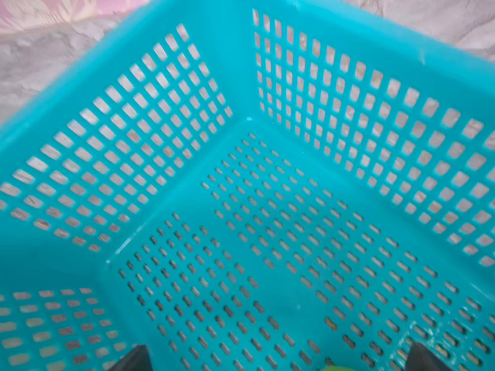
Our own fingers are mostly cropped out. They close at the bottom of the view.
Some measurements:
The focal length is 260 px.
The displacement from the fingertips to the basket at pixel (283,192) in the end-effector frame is 6 millimetres right, 2 millimetres up and 148 millimetres forward.
